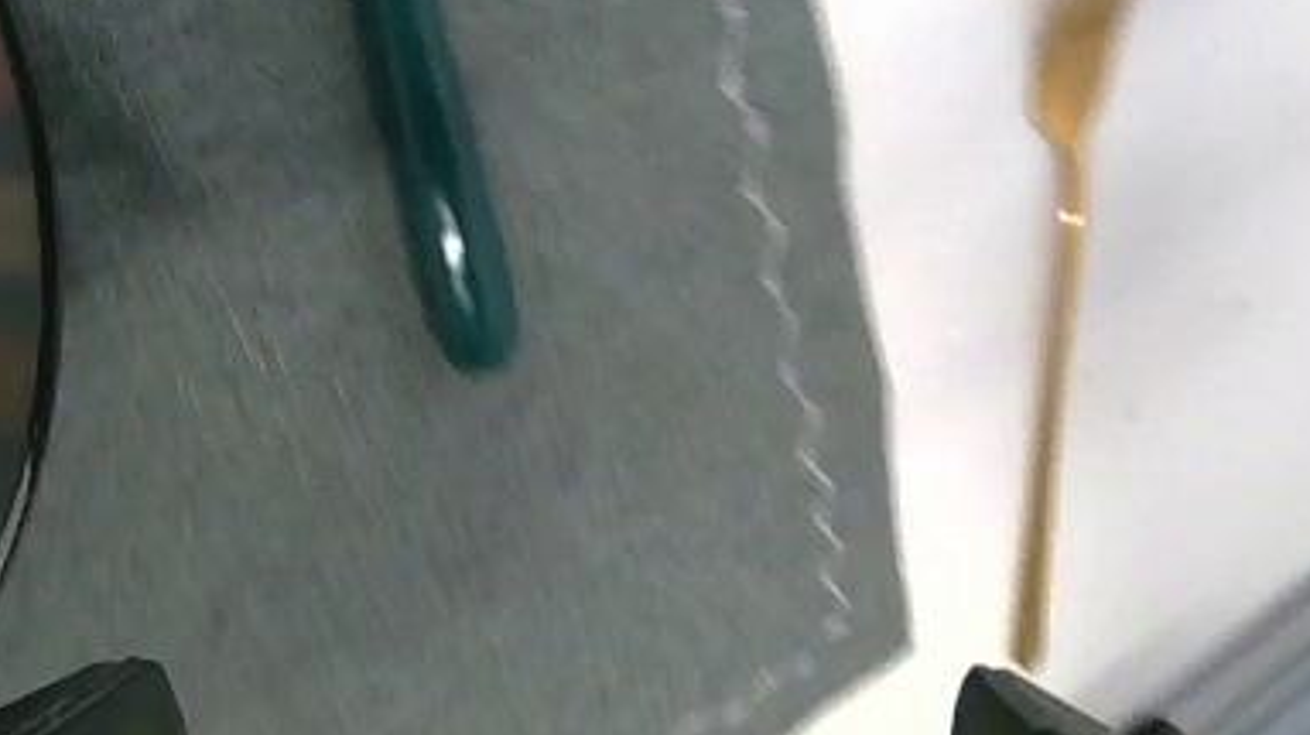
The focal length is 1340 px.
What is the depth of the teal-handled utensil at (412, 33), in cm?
20.3
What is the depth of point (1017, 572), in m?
0.369
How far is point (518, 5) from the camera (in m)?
0.220
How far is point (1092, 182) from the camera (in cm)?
31.8
